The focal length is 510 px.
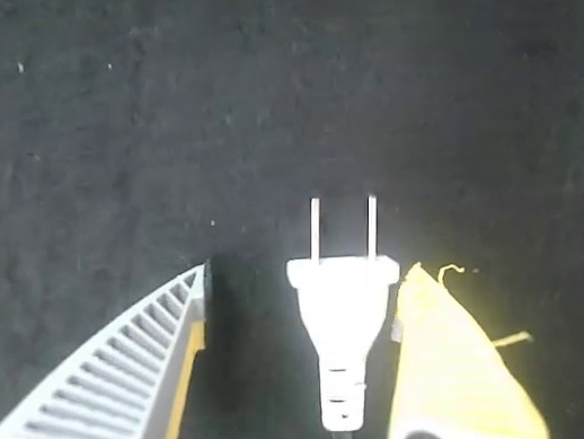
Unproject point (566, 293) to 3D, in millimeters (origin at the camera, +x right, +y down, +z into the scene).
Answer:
(66, 18, 129)

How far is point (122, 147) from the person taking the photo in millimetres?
130

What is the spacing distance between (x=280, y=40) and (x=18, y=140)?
0.238ft

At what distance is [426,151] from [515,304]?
0.139ft

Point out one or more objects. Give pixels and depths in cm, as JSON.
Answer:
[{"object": "white two-prong plug", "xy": [342, 307], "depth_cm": 10.4}, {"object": "table", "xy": [83, 94], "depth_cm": 13.1}]

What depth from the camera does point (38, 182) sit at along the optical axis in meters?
0.129

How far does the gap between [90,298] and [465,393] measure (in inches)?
3.51

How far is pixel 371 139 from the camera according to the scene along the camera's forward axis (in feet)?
0.427

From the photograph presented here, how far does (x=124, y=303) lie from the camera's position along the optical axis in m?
0.128

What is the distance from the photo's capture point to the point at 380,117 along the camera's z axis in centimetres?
13.1

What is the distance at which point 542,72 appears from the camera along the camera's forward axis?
0.431ft

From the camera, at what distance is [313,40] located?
0.432 ft

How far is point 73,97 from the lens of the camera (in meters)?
0.131

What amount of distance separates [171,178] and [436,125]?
0.068m

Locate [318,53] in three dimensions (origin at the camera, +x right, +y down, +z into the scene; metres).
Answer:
(0.007, -0.042, 0.131)
